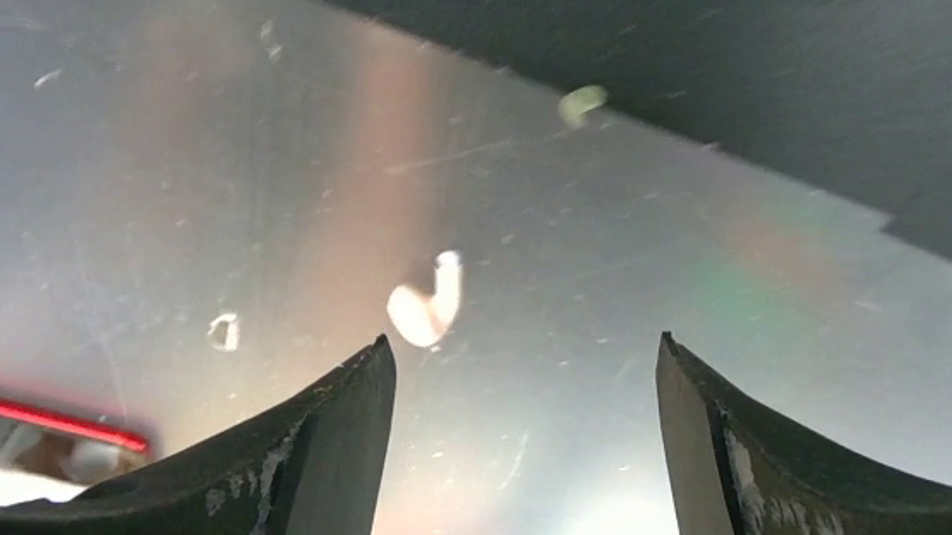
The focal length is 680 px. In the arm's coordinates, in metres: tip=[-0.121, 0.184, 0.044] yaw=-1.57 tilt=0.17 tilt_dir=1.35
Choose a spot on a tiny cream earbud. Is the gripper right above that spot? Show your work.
Tiny cream earbud: at (421, 318)
Going straight down, the gripper lands at: (550, 249)
Error right in the picture ≈ -0.039 m
Error up in the picture ≈ -0.033 m
Picture right, in the arm's axes = (cos(yaw), sin(yaw)) = (cos(-1.57), sin(-1.57)) = (0.001, -1.000)
Picture up, in the arm's axes = (-sin(yaw), cos(yaw)) = (1.000, 0.001)
Move = error right * picture right + error up * picture up = -0.039 * (0.001, -1.000) + (-0.033) * (1.000, 0.001) = (-0.033, 0.039) m
Goal = tip + move = (-0.121, 0.184) + (-0.033, 0.039) = (-0.154, 0.223) m
Length of the move = sqrt((-0.033)^2 + 0.039^2) = 0.051 m
Lined up (within 0.02 m)? 0.051 >= 0.02, so no
